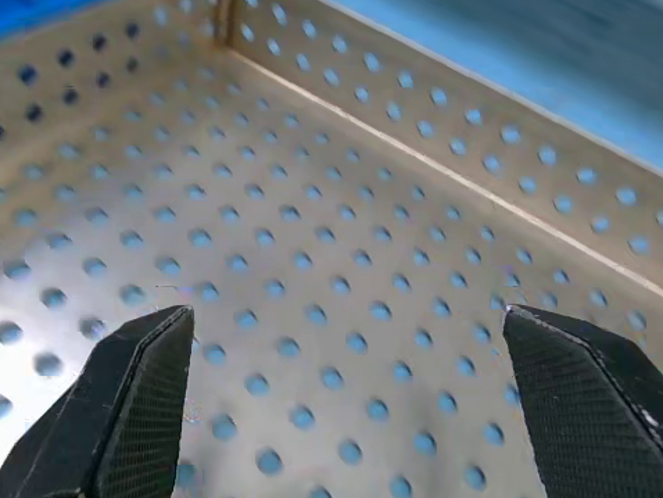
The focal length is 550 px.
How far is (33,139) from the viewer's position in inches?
7.30

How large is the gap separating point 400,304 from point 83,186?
11.7 centimetres

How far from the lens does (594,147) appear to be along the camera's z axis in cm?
21.0

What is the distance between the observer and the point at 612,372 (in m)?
0.075

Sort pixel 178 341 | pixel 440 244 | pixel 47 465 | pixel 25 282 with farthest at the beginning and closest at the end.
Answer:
1. pixel 440 244
2. pixel 25 282
3. pixel 178 341
4. pixel 47 465

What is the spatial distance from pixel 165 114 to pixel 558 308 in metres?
0.169

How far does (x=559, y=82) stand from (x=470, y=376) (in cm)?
20.5

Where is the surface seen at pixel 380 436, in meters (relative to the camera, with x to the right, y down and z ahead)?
(0.013, 0.052, 0.153)

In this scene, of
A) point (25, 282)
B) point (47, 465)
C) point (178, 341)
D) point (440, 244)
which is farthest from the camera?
point (440, 244)

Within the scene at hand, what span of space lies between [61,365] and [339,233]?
0.103m

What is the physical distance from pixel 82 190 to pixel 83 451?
145 millimetres

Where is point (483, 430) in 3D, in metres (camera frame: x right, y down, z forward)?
(0.044, 0.054, 0.163)

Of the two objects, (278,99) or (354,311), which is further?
(278,99)

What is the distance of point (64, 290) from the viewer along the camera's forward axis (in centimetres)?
15.6

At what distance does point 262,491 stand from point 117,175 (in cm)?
12.1

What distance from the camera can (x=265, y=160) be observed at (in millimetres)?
219

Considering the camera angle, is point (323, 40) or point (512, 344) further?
point (323, 40)

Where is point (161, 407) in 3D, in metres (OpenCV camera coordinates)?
(-0.026, 0.024, 0.079)

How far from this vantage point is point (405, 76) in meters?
0.229

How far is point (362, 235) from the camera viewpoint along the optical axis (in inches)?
8.00

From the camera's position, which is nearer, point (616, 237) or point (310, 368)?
point (310, 368)

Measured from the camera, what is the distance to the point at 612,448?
0.072 meters

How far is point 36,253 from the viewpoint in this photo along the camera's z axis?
162 mm
